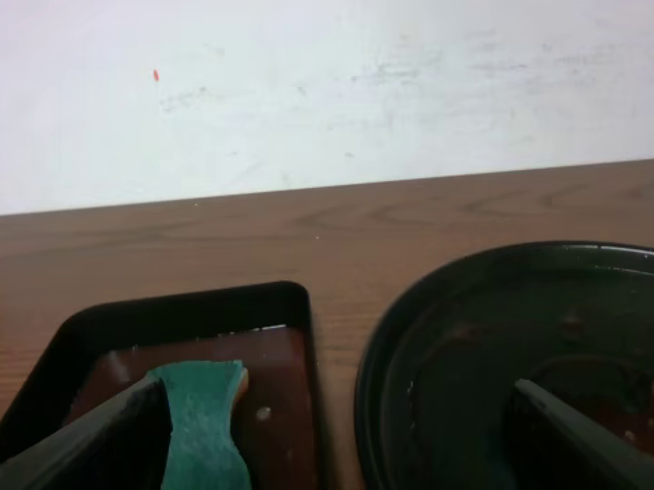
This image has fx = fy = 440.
Operator: Is the tray @ (170, 308) leftward or rightward of the gripper?
Robot: Left, as far as I can tell.
Operator: Distance from the jaw tips to the sponge @ (206, 409) along the approach axis? A rough figure will do.
Robot: 13 centimetres from the fingertips.
Operator: Right or left: which way to slide the gripper toward the sponge @ (206, 409)?
Robot: From what I can see, left.
Operator: Would a 38 centimetres advance of the TCP along its approach vector fall short of the tray @ (170, 308)? Answer yes or no.
Robot: no
Operator: If I want the jaws centered on the sponge @ (206, 409) vertically in the wrist view, how far up or down do I go? A rough figure will do.
Robot: Estimate: 14 centimetres down.
